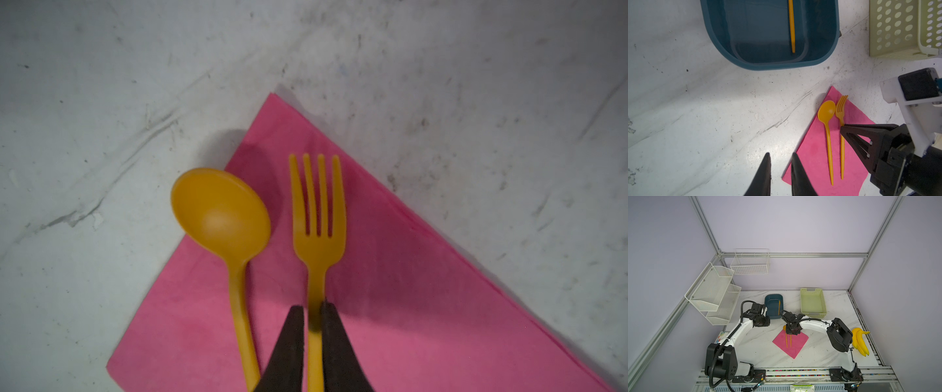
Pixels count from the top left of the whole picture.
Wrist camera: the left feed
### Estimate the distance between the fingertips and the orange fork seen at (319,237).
3.2 cm

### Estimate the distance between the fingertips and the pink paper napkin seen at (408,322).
4.5 cm

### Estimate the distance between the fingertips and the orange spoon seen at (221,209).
5.5 cm

